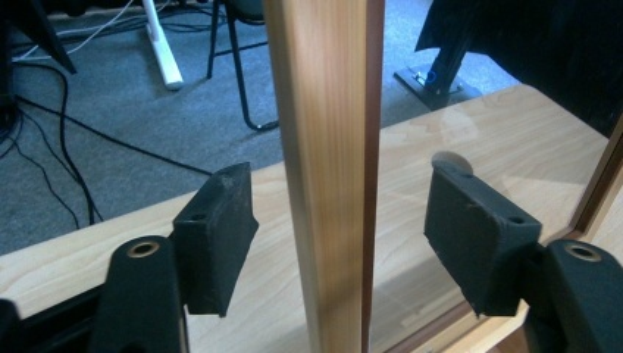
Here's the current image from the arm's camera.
Query: At what distance from the camera does the spot at <40, 216> appear? Use a full sentence.
Result: The z-distance from the camera to the spot at <40, 216> is 0.91 metres.
Query: At what distance from the camera does the spot at <49, 81> appear? Use a full sentence.
Result: The z-distance from the camera to the spot at <49, 81> is 1.24 metres.
Query: At what distance from the camera does the spot at <235, 87> appear? Use a full sentence.
Result: The z-distance from the camera to the spot at <235, 87> is 1.33 metres.
